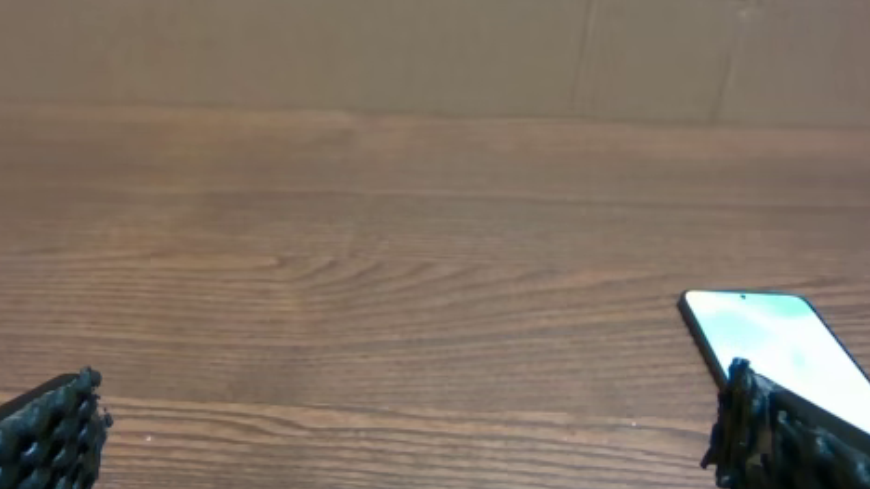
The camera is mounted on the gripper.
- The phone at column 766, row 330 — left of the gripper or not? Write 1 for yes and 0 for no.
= 0
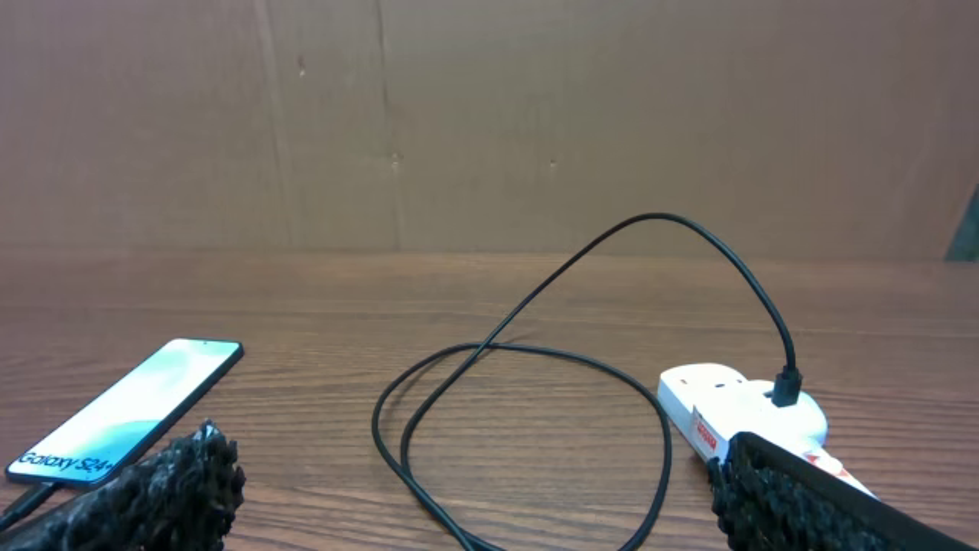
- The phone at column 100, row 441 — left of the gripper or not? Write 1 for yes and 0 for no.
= 1
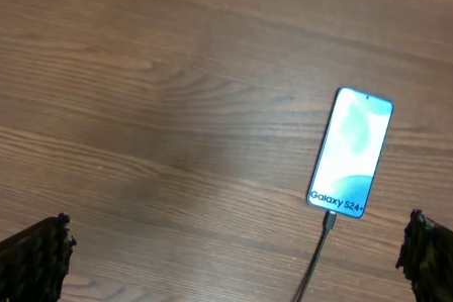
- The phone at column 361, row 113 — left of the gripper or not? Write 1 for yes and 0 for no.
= 0
